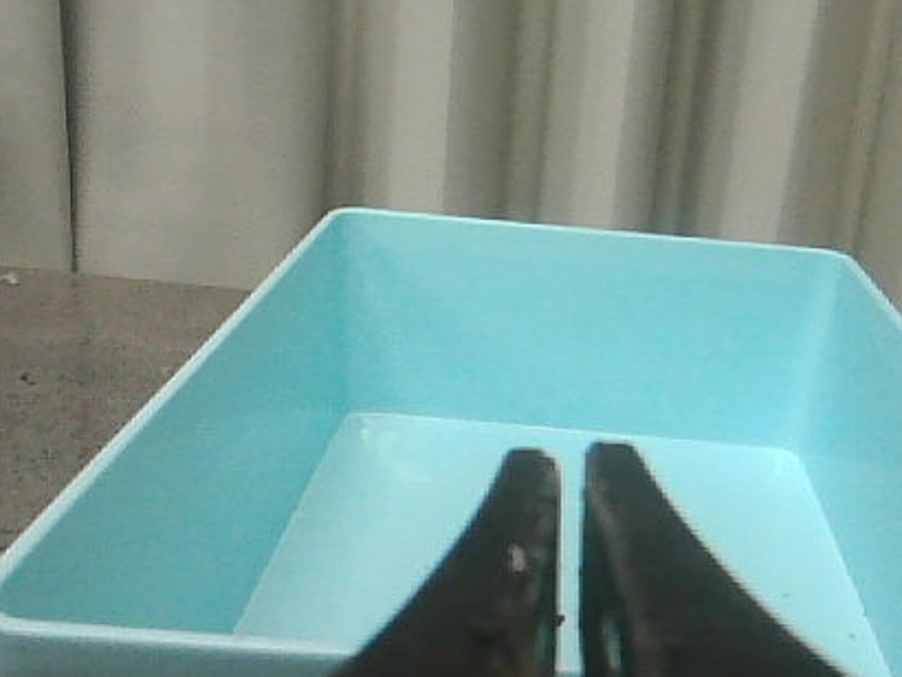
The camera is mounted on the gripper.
<question>How far away along the pointing direction is the blue box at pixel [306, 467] from the gripper fingertips?</question>
<answer>290 millimeters from the fingertips.</answer>
<question>How far left or right of the fingertips is the blue box?</question>
<answer>My estimate is 102 millimeters to the left.</answer>
